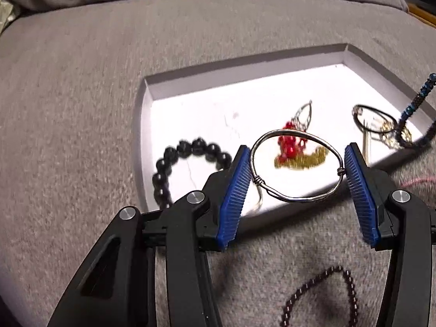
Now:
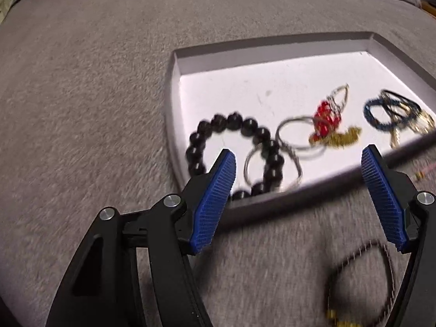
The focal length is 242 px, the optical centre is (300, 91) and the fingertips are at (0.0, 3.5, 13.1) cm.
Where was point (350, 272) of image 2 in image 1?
[309, 297]
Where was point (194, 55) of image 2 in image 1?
[165, 80]
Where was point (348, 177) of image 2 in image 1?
[313, 199]
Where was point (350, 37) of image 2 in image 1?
[324, 50]
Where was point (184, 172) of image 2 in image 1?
[150, 197]
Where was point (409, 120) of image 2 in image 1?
[383, 136]
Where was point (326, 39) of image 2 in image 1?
[298, 55]
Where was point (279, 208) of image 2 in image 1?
[240, 232]
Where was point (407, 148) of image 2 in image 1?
[381, 165]
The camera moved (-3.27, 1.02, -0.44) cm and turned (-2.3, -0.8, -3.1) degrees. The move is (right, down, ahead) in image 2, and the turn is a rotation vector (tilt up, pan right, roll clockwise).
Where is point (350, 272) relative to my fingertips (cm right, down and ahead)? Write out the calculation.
Match in image 1: (309, 297)
Lens distortion: too large to triangulate
Estimated depth ≈ 12.6 cm
Right of the camera ≈ 3.4 cm
Down from the camera ≈ 12.1 cm
Offset = (right, down, depth) − fingertips = (3.4, 12.1, 12.6) − (0.0, 3.5, 13.1) = (3.4, 8.6, -0.5) cm
Between the fingers? no
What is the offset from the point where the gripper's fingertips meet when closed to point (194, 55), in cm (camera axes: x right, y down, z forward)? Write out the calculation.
Match in image 1: (165, 80)
Lens distortion: too large to triangulate
Estimated depth ≈ 25.2 cm
Right of the camera ≈ -11.9 cm
Down from the camera ≈ -4.2 cm
Offset = (right, down, depth) − fingertips = (-11.9, -4.2, 25.2) − (0.0, 3.5, 13.1) = (-11.9, -7.7, 12.1) cm
Between the fingers? no
